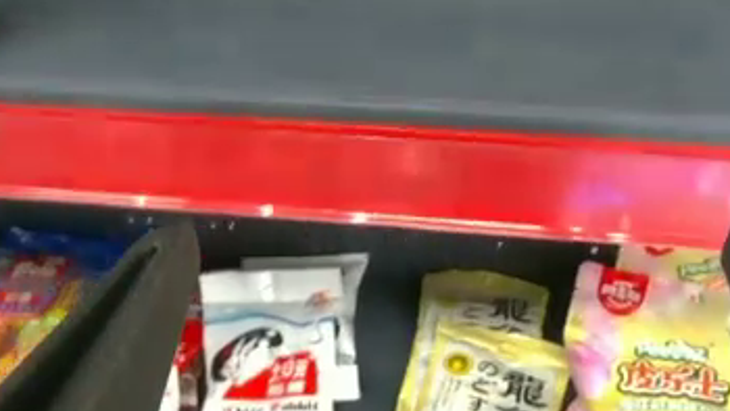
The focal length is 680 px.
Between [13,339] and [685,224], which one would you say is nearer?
[685,224]

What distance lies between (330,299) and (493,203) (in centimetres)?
44.8

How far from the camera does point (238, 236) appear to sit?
0.79m

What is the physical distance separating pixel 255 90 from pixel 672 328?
14.52 inches

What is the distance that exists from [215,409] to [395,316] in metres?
0.21

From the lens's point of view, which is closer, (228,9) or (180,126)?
(180,126)

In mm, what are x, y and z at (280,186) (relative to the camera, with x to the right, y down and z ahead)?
(-32, -7, 273)

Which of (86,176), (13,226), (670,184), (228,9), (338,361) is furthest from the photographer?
(13,226)

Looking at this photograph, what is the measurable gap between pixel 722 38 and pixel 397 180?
160mm

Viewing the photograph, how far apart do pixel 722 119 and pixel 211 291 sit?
0.55 meters

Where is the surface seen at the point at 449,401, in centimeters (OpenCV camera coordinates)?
(7.8, 18.1, 61.7)

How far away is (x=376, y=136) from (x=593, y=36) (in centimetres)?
11.6

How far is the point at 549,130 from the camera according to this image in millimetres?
255

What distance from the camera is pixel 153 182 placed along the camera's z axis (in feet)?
0.93

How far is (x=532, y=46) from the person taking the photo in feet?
0.98

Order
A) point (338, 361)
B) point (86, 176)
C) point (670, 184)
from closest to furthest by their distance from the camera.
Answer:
1. point (670, 184)
2. point (86, 176)
3. point (338, 361)

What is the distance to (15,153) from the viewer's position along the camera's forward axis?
291 mm

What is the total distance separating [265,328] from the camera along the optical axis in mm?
669

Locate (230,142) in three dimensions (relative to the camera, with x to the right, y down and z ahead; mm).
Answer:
(-51, -23, 271)

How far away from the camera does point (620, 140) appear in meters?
0.25

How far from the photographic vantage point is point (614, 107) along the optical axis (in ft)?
0.84

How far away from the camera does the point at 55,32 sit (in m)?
0.34

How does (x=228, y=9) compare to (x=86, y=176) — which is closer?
(x=86, y=176)
